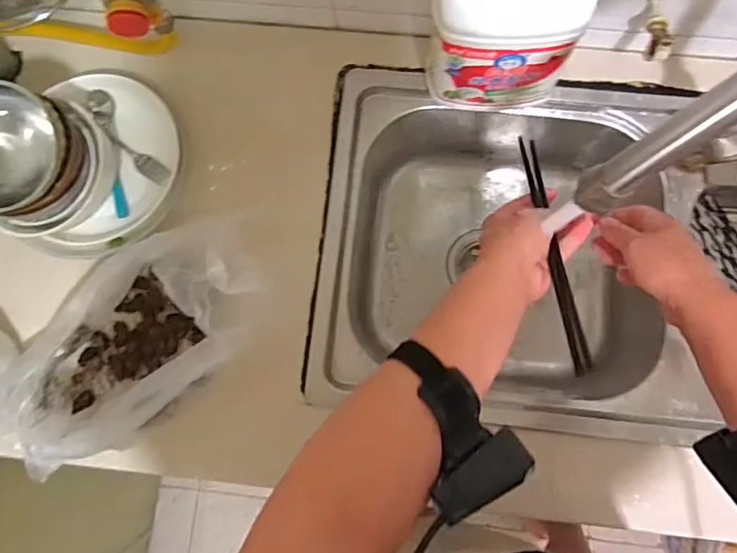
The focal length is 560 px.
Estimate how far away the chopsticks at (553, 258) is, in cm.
52.3
